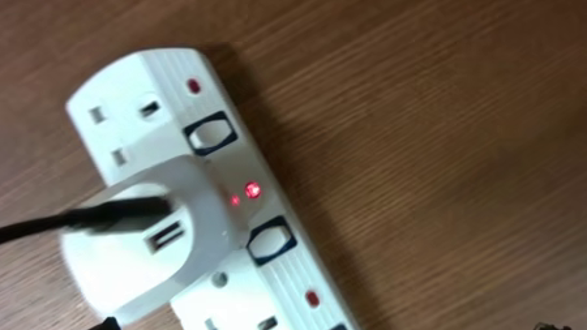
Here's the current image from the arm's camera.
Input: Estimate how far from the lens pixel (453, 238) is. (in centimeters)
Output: About 18.8 cm
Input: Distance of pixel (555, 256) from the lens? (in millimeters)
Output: About 179 mm
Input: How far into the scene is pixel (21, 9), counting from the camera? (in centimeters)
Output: About 23.9 cm
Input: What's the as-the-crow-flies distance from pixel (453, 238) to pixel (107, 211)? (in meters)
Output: About 0.143 m
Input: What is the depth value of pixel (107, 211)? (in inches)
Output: About 5.8 in
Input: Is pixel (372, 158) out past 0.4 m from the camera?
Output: No
